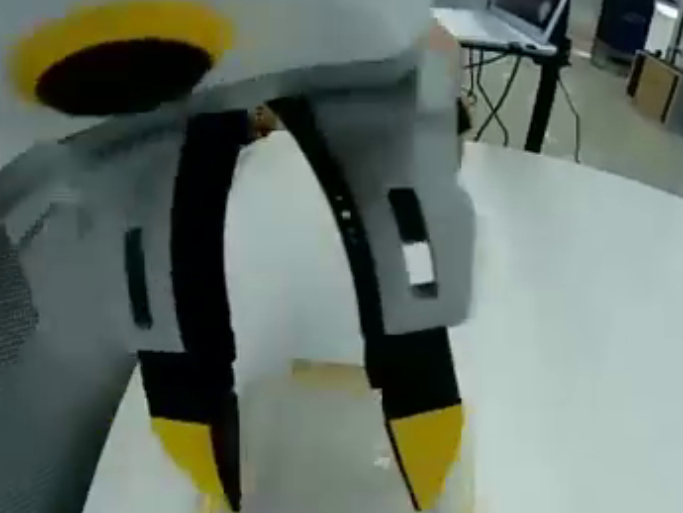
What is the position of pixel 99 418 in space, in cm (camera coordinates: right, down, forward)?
(-17.9, 10.7, 25.1)

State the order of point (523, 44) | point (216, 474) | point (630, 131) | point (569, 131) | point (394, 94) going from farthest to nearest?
1. point (630, 131)
2. point (569, 131)
3. point (523, 44)
4. point (216, 474)
5. point (394, 94)

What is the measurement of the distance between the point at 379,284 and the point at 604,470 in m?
0.234

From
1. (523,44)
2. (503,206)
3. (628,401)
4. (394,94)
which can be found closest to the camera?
(394,94)

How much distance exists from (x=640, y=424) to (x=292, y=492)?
9.97 inches

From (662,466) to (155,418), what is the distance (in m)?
0.315

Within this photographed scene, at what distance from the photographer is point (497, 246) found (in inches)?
14.87

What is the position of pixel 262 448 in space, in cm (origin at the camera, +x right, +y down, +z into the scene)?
(-4.9, 11.4, 22.9)

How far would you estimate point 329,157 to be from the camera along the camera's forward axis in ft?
0.304

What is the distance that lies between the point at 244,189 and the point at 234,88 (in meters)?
0.400

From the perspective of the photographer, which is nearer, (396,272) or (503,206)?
(396,272)

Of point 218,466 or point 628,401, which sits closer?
point 218,466

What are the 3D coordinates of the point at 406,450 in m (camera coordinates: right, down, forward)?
(0.019, 0.055, 0.108)

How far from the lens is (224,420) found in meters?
0.120

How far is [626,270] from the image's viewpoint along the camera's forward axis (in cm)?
36.4

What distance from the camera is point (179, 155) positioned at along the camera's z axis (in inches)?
3.65

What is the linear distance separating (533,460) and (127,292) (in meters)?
0.241

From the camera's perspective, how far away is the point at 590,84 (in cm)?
407.2

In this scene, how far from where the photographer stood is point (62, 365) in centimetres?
23.9

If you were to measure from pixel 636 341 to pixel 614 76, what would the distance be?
614.4cm

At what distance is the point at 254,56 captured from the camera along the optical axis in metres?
0.053

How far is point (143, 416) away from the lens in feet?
0.808

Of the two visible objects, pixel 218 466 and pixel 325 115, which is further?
pixel 218 466
